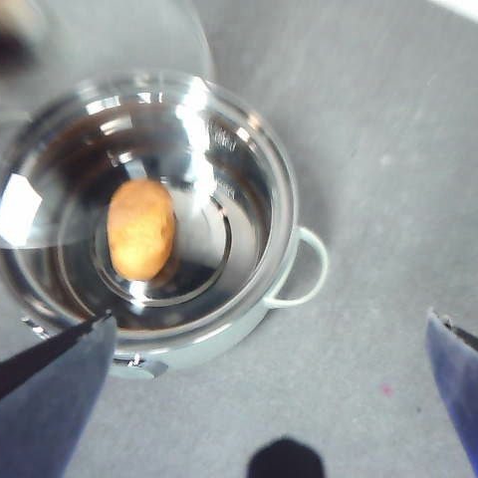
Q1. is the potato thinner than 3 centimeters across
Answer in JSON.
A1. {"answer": false}

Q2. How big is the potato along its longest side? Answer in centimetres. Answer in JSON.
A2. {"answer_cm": 9.0}

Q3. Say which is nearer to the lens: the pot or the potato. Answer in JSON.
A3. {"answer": "potato"}

